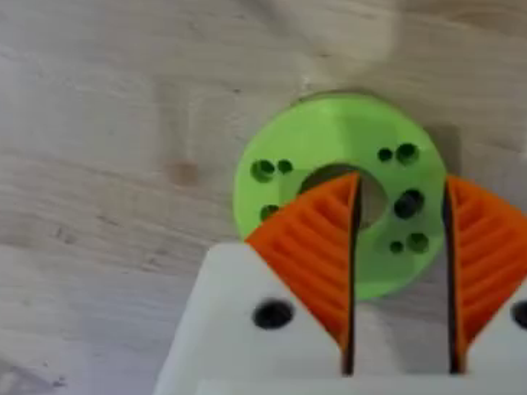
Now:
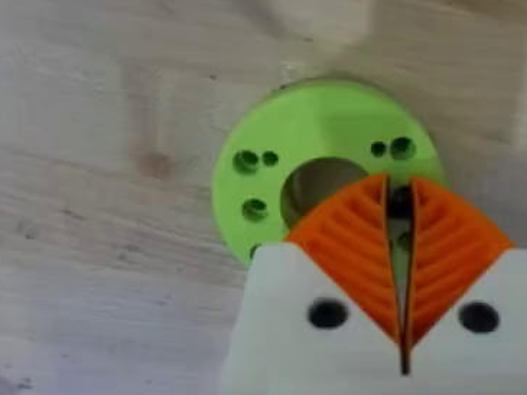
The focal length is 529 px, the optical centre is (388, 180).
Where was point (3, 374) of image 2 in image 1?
[40, 372]
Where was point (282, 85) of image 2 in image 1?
[299, 98]
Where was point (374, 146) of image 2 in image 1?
[381, 152]
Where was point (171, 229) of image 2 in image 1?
[197, 234]
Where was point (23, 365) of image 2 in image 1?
[59, 364]
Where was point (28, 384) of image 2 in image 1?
[62, 382]
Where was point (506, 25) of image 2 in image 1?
[508, 38]
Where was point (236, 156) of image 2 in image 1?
[253, 164]
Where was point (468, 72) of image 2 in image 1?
[474, 83]
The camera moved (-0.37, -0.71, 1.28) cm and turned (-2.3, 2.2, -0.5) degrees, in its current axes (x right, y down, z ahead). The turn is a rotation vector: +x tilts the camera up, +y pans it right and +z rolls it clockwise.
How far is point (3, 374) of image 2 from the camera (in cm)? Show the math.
In image 1: (40, 372)
Lens distortion: small
With the camera's turn undone = (40, 372) rotated by (2.3, -2.2, 0.5) degrees = (14, 350)
Shift in y = 350 - 374 = -24 px
Pixels from centre = 350 - 180 = 170 px
Depth = (focal length × move down - pixels from centre × move ahead) / shift = (529 × (-0.71) - 170 × 1.28) / (-24) = (-375.59 - 217.6) / (-24) = -593.19 / (-24) = 24.7 cm
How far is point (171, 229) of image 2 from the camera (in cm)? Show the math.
In image 1: (197, 234)
Lens distortion: small
With the camera's turn undone = (197, 234) rotated by (2.3, -2.2, 0.5) degrees = (174, 211)
Shift in y = 211 - 229 = -18 px
Pixels from centre = 211 - 180 = 31 px
Depth = (focal length × move down - pixels from centre × move ahead) / shift = (529 × (-0.71) - 31 × 1.28) / (-18) = (-375.59 - 39.68) / (-18) = -415.27 / (-18) = 23.1 cm
